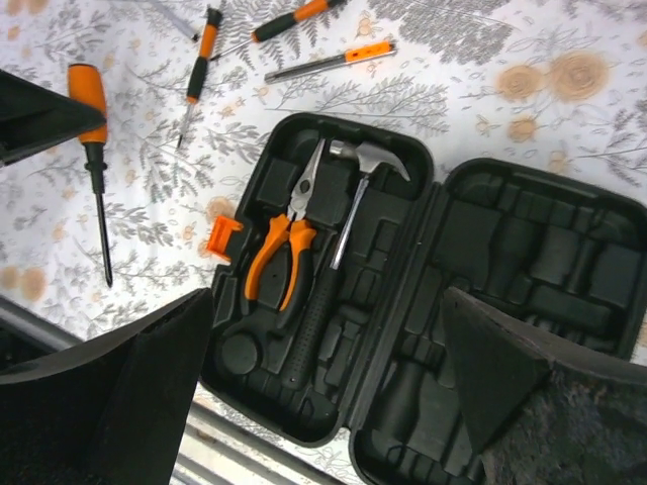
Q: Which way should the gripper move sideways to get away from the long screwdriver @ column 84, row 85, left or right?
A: right
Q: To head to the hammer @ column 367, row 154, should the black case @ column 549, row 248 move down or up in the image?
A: up
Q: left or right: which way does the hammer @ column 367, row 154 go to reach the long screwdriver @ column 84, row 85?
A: left
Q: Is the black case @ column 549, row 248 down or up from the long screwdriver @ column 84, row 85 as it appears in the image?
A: down
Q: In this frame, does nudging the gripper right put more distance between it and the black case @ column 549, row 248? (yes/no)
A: no
